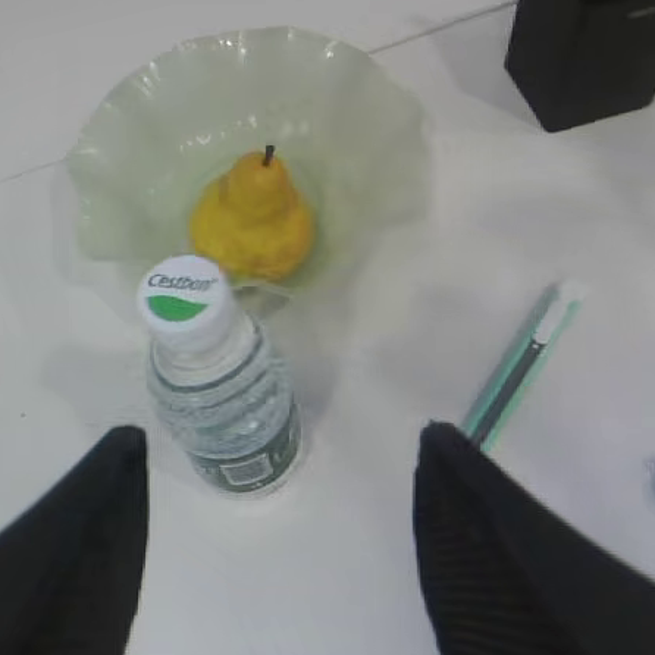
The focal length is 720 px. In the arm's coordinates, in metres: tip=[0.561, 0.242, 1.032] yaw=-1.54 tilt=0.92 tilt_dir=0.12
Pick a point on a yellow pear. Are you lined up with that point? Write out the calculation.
Yellow pear: pixel (251, 221)
Where the gripper would land, going straight down: (332, 642)
Error right in the image ≈ -0.035 m
Error up in the image ≈ 0.204 m
Image right, in the arm's axes = (cos(yaw), sin(yaw)) = (cos(-1.54), sin(-1.54)) = (0.031, -1.000)
Image up, in the arm's axes = (-sin(yaw), cos(yaw)) = (1.000, 0.031)
Move = error right × image right + error up × image up = -0.035 × (0.031, -1.000) + 0.204 × (1.000, 0.031) = (0.203, 0.041) m
Target = tip + move = (0.561, 0.242) + (0.203, 0.041) = (0.764, 0.283) m
Distance to move = √(0.203² + 0.041²) = 0.207 m
Lined up (within 0.02 m)? 0.207 ≥ 0.02, so no
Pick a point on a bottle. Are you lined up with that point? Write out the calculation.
Bottle: pixel (218, 376)
Where the gripper would land, going straight down: (332, 642)
Error right in the image ≈ -0.035 m
Error up in the image ≈ 0.075 m
Image right, in the arm's axes = (cos(yaw), sin(yaw)) = (cos(-1.54), sin(-1.54)) = (0.031, -1.000)
Image up, in the arm's axes = (-sin(yaw), cos(yaw)) = (1.000, 0.031)
Move = error right × image right + error up × image up = -0.035 × (0.031, -1.000) + 0.075 × (1.000, 0.031) = (0.074, 0.037) m
Target = tip + move = (0.561, 0.242) + (0.074, 0.037) = (0.635, 0.279) m
Distance to move = √(0.074² + 0.037²) = 0.083 m
Lined up (within 0.02 m)? 0.083 ≥ 0.02, so no
